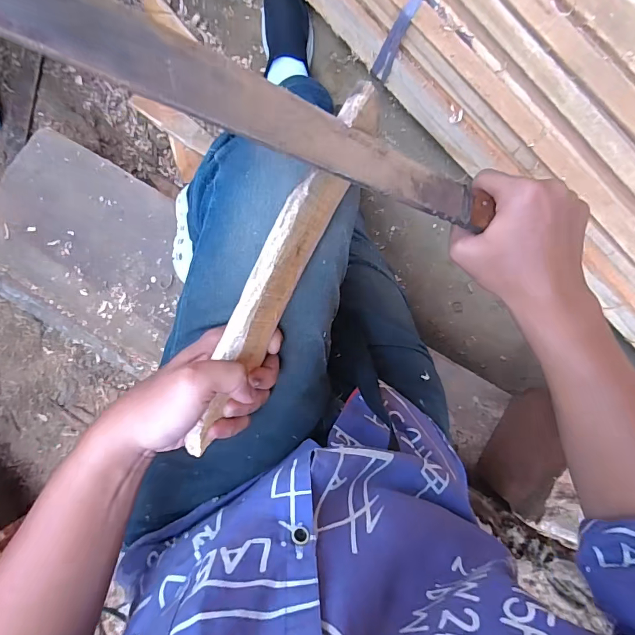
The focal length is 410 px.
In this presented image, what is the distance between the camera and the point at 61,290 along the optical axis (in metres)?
0.729

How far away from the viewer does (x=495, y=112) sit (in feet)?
2.038

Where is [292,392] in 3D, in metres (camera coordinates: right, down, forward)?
(-0.021, 0.064, 0.350)

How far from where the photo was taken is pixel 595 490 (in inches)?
11.61

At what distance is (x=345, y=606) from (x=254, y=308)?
177mm

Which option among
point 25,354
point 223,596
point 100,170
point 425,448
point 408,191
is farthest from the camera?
point 25,354

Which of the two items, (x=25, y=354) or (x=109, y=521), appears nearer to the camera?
(x=109, y=521)

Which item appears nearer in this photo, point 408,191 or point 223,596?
point 223,596

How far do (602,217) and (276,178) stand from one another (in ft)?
1.853

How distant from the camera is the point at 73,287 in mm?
730

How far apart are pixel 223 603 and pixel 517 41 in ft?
2.300

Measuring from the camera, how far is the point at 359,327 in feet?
1.631

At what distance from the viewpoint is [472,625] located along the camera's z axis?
21.3 centimetres

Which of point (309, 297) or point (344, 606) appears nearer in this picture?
point (344, 606)

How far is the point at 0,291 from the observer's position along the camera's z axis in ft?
2.552

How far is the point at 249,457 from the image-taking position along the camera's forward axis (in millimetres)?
350

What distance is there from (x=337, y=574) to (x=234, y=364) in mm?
142

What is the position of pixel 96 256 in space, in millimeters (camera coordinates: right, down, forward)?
(-401, -111, 736)

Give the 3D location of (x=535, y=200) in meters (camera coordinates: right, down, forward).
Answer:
(0.144, -0.077, 0.267)

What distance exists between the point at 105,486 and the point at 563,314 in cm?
32.4

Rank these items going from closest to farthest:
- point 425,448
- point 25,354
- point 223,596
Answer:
point 223,596, point 425,448, point 25,354

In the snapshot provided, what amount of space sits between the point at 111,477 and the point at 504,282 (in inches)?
11.58

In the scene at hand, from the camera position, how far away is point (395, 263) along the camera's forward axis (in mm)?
903
